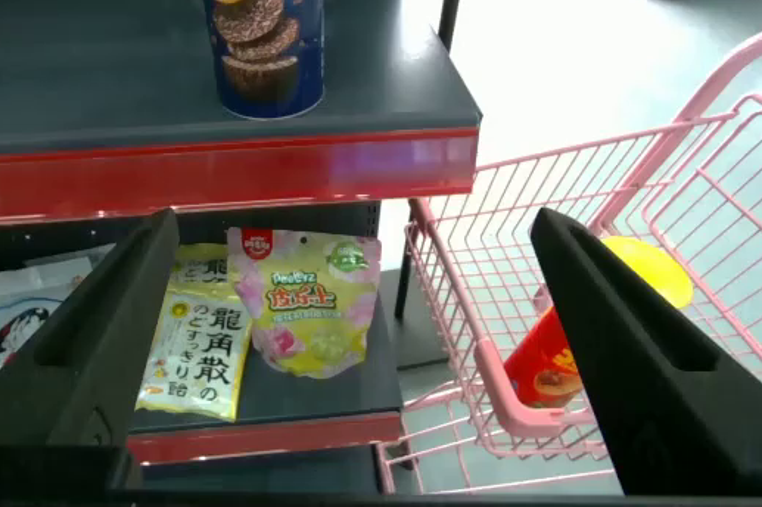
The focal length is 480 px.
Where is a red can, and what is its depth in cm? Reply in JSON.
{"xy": [541, 364], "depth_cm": 41.8}
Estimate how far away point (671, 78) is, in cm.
223.7
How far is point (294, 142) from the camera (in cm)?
27.7
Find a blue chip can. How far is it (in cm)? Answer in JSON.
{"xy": [263, 8], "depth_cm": 23.7}
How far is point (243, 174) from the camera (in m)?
0.282
